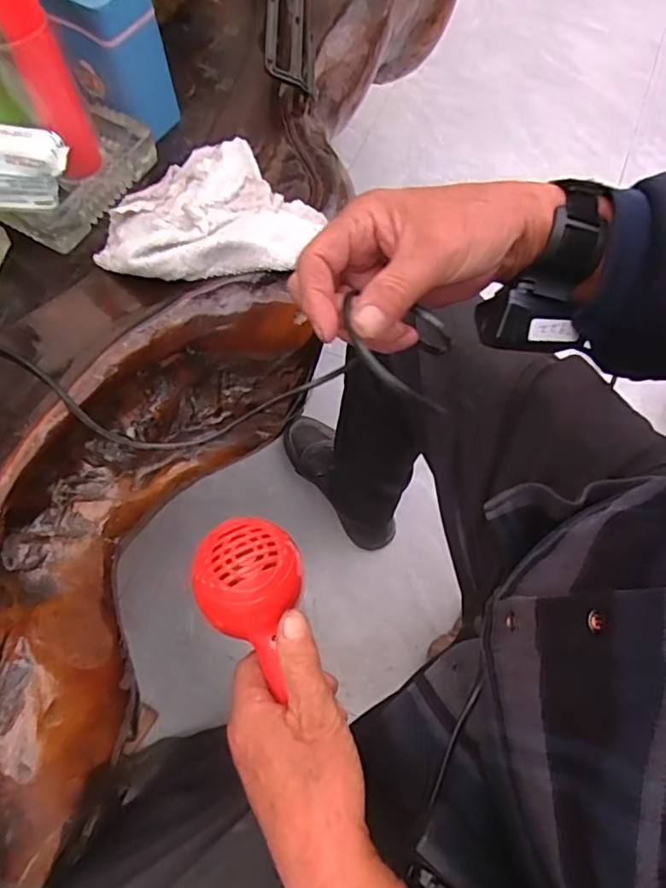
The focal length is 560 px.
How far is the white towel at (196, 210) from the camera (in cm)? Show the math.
Edge pixels: (105, 243), (328, 220)
Actual span ~ 20.0 cm
Span in pixels = sqrt((328 - 105)**2 + (243 - 220)**2) = 224 px
Distance from the camera = focal length * actual span / span in pixels = 560 * 20.0 / 224 = 50.0 cm
